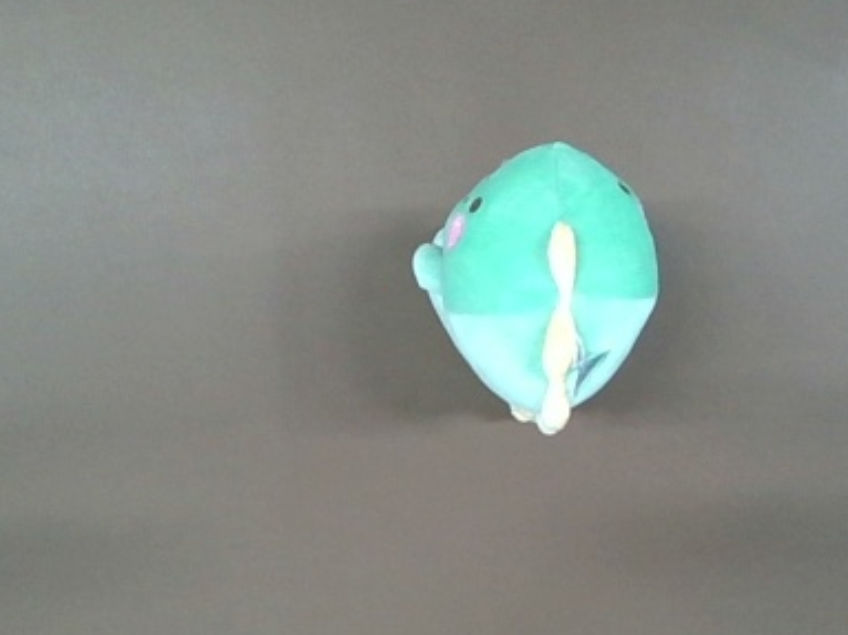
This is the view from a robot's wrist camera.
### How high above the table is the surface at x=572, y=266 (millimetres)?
approximately 182 millimeters

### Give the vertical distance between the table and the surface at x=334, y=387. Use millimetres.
approximately 0 millimeters

